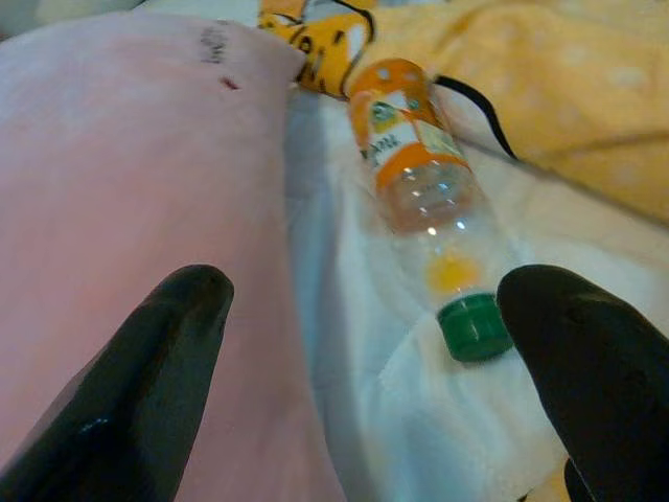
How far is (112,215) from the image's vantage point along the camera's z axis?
149 mm

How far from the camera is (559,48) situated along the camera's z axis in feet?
0.67

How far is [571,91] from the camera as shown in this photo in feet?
0.62

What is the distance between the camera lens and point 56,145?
16.7 cm

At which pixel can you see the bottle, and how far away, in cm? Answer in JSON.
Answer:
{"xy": [418, 168], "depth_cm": 21.7}

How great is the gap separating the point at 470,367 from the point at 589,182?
0.320ft

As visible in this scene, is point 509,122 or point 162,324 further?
point 509,122

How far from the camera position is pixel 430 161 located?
219mm

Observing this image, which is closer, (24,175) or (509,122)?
(24,175)

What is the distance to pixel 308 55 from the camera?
37.3 centimetres

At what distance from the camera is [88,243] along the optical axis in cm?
14.0

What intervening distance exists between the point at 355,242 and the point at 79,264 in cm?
14.4

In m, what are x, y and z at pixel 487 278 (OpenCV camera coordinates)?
(0.072, 0.013, 0.198)

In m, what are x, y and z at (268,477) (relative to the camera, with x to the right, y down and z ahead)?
(-0.020, 0.069, 0.130)

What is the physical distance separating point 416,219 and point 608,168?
0.09 meters

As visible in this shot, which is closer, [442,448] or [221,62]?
[442,448]

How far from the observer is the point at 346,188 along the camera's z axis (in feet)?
0.90

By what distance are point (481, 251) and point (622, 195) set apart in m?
0.06
